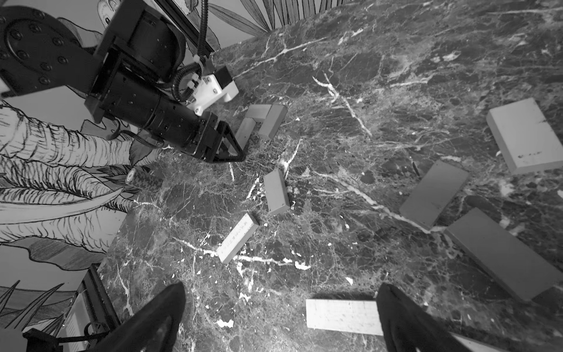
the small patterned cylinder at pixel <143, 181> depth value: 47.9 cm.
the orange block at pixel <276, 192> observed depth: 29.0 cm.
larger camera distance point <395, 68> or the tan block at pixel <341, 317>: Point <395, 68>.
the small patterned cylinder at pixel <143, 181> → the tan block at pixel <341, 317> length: 50.0 cm.
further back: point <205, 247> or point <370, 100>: Point <205, 247>.
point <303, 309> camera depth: 22.6 cm.
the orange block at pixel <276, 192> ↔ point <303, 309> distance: 14.1 cm.
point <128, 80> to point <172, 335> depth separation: 14.9 cm.
